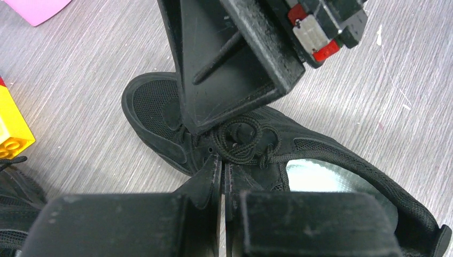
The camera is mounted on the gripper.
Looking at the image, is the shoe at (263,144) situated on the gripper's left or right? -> Right.
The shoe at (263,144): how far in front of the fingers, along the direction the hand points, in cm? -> Approximately 1.3 cm.
